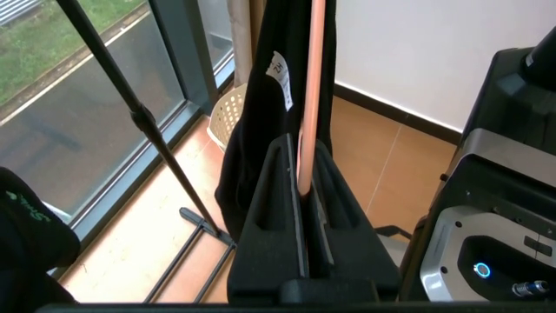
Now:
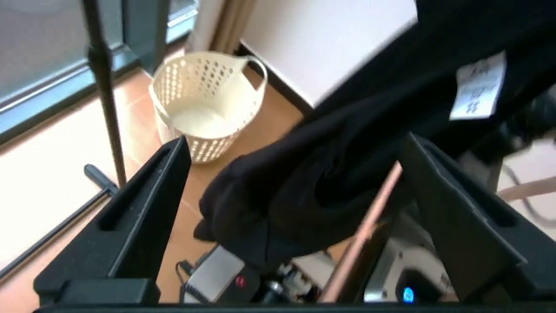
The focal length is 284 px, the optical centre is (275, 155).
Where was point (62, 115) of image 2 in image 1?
[154, 172]
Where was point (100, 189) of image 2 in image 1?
[195, 227]
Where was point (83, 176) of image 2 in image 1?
[180, 218]
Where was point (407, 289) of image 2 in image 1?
[478, 265]
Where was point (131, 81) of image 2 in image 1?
[199, 128]
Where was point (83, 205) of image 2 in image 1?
[185, 242]
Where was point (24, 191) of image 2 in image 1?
[142, 240]
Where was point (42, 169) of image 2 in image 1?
[149, 219]
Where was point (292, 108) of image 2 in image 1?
[349, 106]
